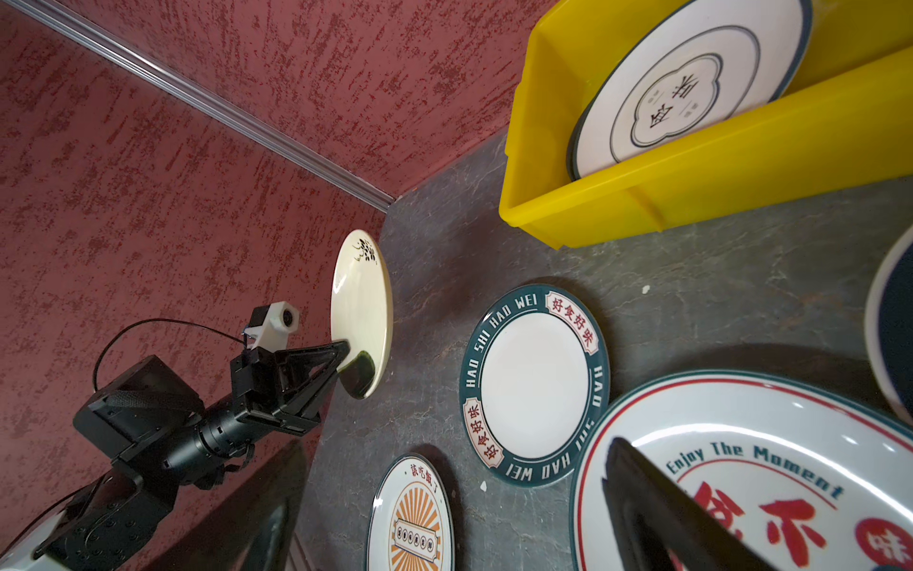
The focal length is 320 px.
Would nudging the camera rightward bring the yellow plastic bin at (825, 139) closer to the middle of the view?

Yes.

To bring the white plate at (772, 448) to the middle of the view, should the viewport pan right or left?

Right.

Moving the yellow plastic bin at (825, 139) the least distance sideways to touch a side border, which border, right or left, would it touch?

Right.

